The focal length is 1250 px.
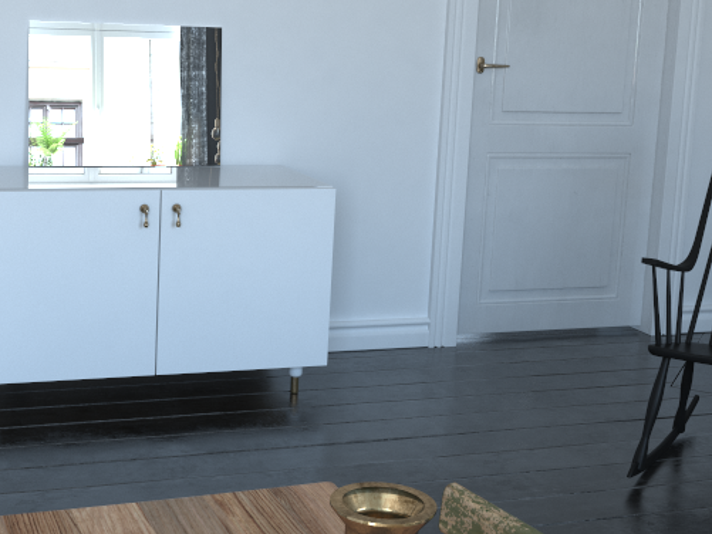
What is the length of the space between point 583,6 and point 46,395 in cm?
263

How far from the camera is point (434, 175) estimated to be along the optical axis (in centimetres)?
494

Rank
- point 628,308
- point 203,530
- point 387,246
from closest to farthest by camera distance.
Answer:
point 203,530 → point 387,246 → point 628,308

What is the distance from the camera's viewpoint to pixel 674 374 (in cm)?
490

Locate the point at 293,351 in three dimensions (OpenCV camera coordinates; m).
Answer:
(-0.21, 0.28, 4.25)

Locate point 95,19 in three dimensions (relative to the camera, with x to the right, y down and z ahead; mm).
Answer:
(-913, -870, 4299)

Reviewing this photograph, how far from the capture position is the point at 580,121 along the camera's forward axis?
5217 millimetres

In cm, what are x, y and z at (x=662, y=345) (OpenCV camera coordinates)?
(90, 23, 378)

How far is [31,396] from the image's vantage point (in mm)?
4151

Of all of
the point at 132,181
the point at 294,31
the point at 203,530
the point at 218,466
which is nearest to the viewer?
the point at 203,530

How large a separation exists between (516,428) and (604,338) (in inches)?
52.1

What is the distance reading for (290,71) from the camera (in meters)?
4.62

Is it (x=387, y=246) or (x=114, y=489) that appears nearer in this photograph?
(x=114, y=489)

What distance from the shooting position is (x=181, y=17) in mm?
4414

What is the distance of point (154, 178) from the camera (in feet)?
27.9

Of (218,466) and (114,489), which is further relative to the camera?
(218,466)

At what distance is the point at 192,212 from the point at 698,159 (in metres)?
2.44

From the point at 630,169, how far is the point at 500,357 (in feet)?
3.37

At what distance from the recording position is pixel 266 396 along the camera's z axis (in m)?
4.31

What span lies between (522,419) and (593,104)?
1578 mm

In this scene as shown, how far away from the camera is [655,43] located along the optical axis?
17.3ft

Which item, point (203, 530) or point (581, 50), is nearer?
point (203, 530)

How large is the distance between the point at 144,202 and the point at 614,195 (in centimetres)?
225
